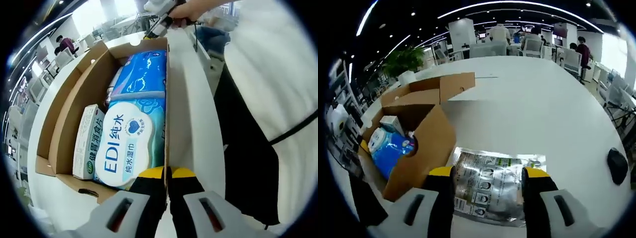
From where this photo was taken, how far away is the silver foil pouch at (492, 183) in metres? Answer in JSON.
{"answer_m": 0.136}

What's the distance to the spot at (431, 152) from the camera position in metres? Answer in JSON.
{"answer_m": 0.131}

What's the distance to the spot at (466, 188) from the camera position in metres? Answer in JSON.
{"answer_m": 0.131}

